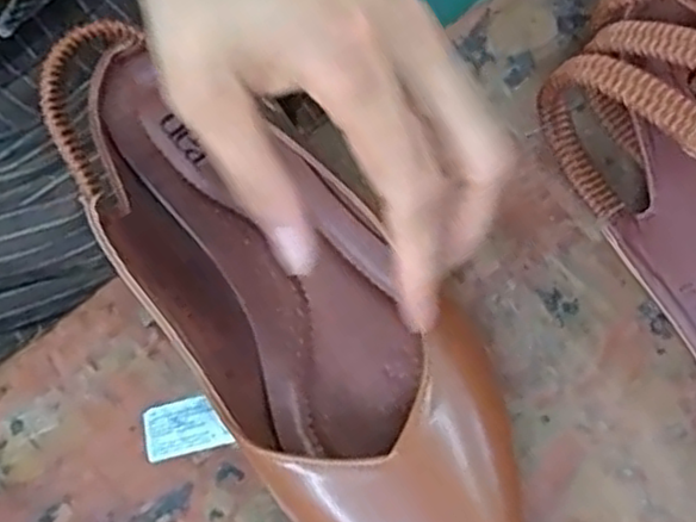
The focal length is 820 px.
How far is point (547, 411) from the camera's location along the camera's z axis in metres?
0.298

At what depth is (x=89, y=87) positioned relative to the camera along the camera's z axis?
1.099 ft

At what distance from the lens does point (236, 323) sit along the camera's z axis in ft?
1.037

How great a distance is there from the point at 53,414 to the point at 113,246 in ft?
0.262

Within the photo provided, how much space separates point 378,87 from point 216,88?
5.0 cm

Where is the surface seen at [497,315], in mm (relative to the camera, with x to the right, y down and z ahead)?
(59, 21, 314)

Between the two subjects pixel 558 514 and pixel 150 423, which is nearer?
pixel 558 514

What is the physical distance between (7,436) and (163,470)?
0.205 ft

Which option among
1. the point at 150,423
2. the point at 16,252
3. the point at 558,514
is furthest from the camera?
the point at 16,252

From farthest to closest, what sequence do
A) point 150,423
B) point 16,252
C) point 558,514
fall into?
point 16,252 → point 150,423 → point 558,514

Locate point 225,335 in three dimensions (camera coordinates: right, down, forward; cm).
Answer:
(-4.3, 2.8, 31.0)

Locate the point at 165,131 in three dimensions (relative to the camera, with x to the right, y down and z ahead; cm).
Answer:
(-7.1, -5.1, 34.6)

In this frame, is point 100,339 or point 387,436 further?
point 100,339

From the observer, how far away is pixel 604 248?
0.316 metres

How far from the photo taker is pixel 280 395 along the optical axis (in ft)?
1.008

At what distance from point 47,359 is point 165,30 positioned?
0.514 feet

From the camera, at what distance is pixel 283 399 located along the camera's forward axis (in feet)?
1.005

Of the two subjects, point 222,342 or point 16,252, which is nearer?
point 222,342

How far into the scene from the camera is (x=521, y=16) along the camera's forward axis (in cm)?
35.8

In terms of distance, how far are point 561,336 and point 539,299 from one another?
0.057 ft

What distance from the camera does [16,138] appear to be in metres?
0.360

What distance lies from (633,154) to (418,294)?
12.5 cm

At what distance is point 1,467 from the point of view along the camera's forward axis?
0.329 meters
